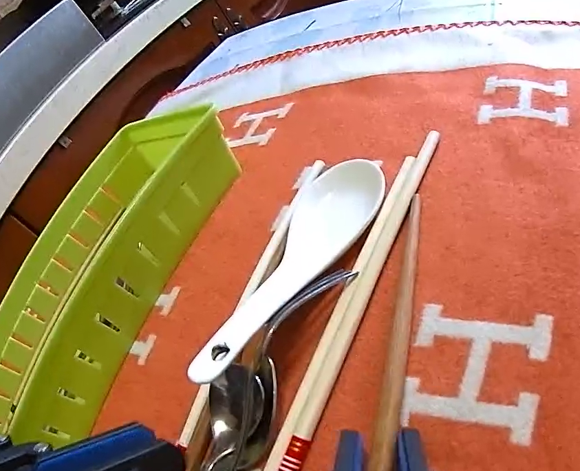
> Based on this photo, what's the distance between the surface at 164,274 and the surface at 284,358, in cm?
roughly 9.8 cm
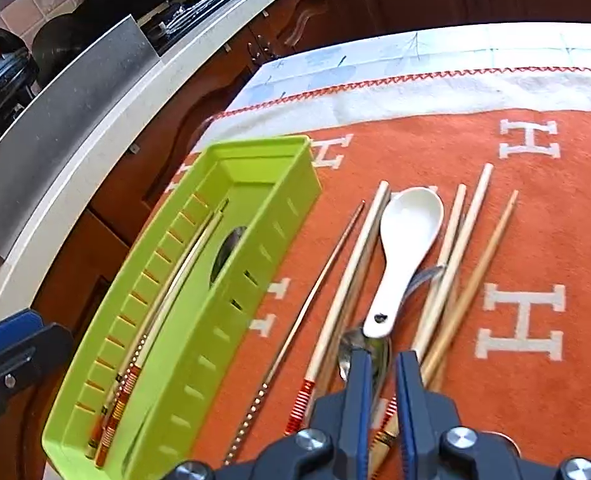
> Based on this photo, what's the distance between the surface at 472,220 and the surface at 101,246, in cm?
roughly 40.0 cm
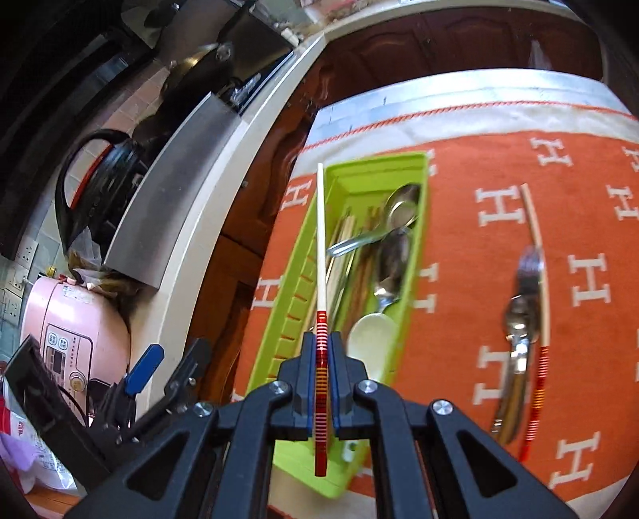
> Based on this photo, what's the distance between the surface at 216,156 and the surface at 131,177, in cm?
roughly 18.2 cm
